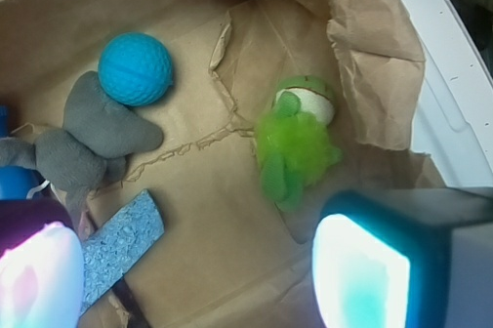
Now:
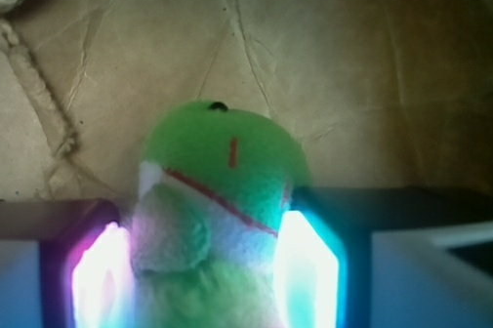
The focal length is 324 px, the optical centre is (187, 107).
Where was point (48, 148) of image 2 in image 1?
[225, 110]
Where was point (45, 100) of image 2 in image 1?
[227, 93]
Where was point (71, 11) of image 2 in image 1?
[229, 62]
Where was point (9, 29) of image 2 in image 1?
[215, 73]
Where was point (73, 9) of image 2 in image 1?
[229, 61]
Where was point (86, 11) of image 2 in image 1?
[233, 60]
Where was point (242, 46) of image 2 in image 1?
[293, 62]
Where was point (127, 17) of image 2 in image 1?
[246, 59]
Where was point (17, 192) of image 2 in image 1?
[217, 126]
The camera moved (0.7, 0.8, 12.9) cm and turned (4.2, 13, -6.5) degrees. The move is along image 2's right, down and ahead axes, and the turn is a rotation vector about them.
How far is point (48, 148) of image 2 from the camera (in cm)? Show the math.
In image 1: (225, 110)
Lens distortion: small
Corrected for the turn = (225, 110) rotated by (-4.2, -13, 6.5) degrees = (149, 134)
Disparity in x = 149 - 48 = 101 px
Pixels from centre = 149 - 187 = -38 px
Depth = (focal length · move right - pixels from centre · move ahead) / disparity = (324 · 0.7 - (-38) · 12.9) / 101 = (226.8 - (-490.2)) / 101 = 717 / 101 = 7.1 cm
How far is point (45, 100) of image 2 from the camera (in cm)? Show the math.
In image 1: (227, 93)
Lens distortion: small
Corrected for the turn = (227, 93) rotated by (-4.2, -13, 6.5) degrees = (153, 117)
Disparity in x = 153 - 45 = 108 px
Pixels from centre = 153 - 187 = -34 px
Depth = (focal length · move right - pixels from centre · move ahead) / disparity = (324 · 0.7 - (-34) · 12.9) / 108 = (226.8 - (-438.6)) / 108 = 665.4 / 108 = 6.2 cm
